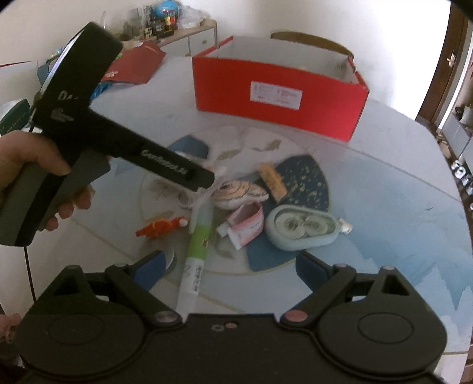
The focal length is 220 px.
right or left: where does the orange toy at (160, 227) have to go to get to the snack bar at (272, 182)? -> right
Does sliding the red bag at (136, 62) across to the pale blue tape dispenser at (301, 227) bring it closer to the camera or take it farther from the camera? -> closer
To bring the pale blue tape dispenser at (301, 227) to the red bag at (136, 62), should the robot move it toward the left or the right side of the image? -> left
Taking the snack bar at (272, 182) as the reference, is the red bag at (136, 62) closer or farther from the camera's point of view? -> farther
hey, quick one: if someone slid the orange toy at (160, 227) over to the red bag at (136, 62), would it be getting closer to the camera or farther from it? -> farther
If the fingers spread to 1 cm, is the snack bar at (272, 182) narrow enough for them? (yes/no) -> No
